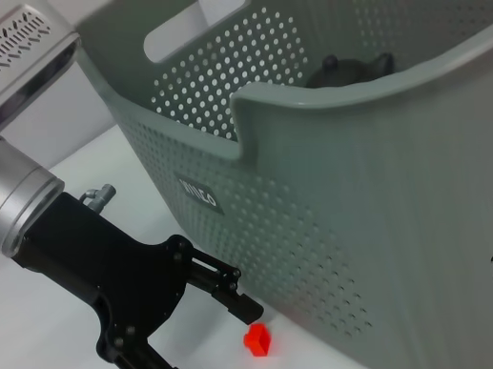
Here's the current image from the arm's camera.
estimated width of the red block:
1.9 cm
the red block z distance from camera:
37.2 cm
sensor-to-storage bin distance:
21.9 cm
